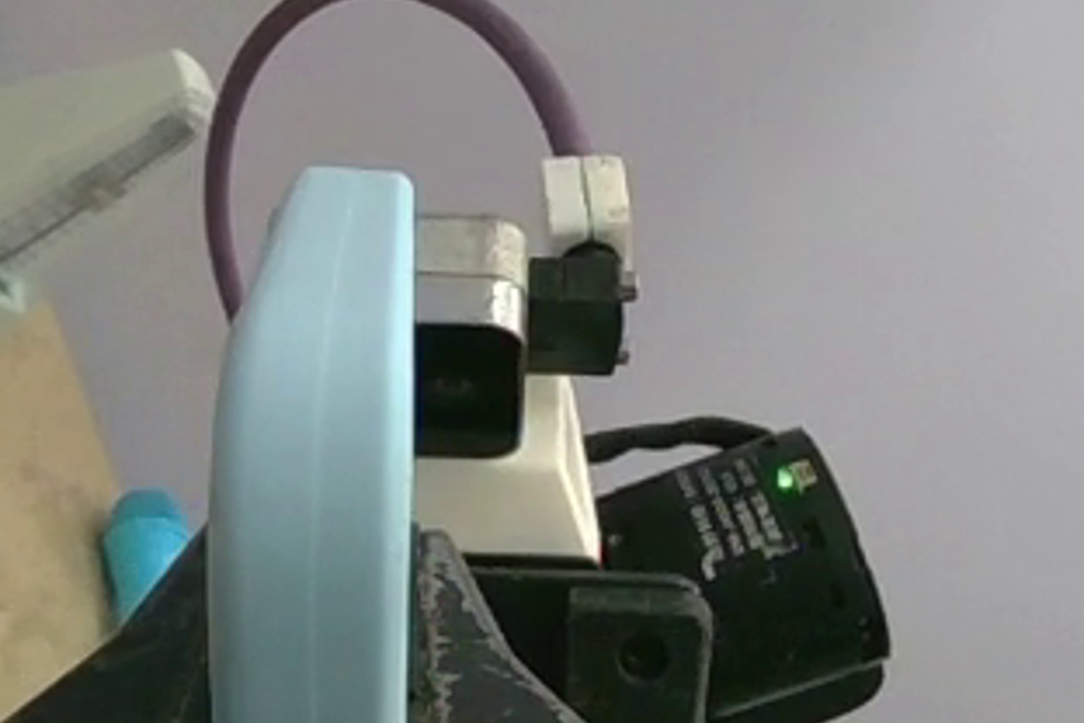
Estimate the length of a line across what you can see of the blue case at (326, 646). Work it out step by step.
Physical size ≈ 1.2 cm
Opposite edges: (210, 646), (408, 646)
Size in pixels = 408 - 210 = 198 px
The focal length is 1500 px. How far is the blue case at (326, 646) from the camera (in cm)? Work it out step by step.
Depth = focal length · physical size / size in pixels = 1500 · 1.2 / 198 = 9.1 cm
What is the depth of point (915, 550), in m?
0.832
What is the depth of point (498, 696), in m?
0.098
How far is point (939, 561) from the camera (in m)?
0.828
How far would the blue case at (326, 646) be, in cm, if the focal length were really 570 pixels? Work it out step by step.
Depth = focal length · physical size / size in pixels = 570 · 1.2 / 198 = 3.5 cm
